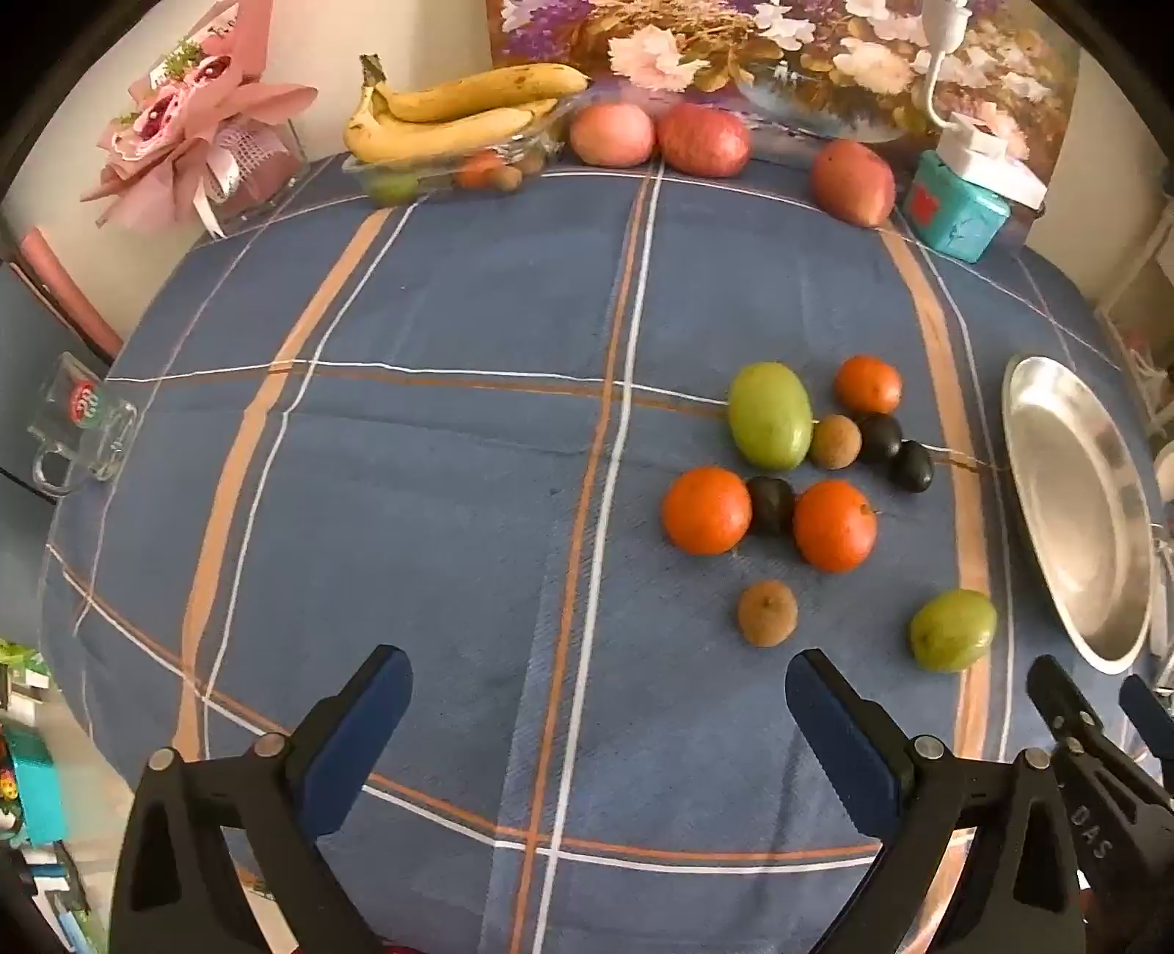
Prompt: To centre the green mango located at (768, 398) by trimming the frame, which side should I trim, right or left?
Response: left

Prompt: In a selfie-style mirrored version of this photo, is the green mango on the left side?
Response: yes

